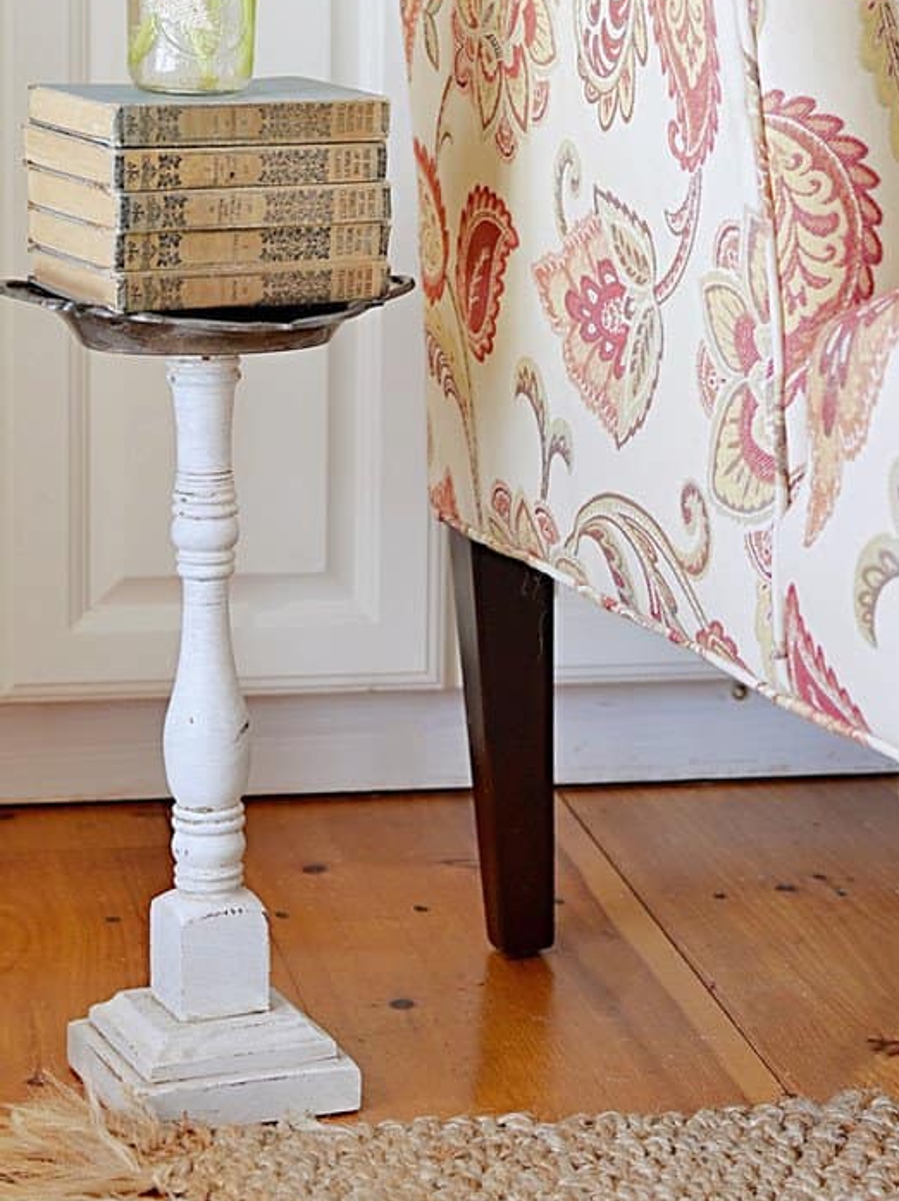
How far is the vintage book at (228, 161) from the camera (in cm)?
240.7
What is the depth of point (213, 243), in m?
2.414
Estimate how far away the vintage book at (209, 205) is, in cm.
241.1
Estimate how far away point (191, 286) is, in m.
2.422
